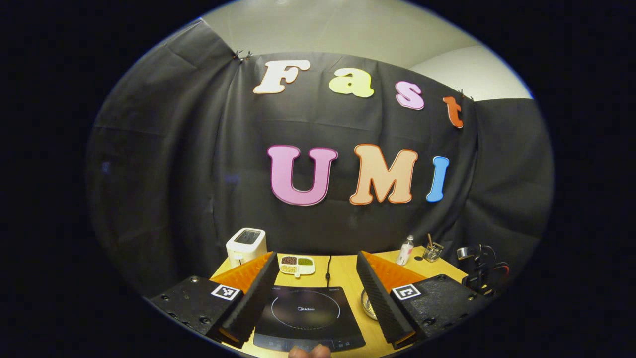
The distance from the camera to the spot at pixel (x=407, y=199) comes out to 71.8 cm.
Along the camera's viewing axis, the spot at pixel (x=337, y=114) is 65.9 cm out.
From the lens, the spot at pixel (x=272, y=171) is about 67.4 cm away.
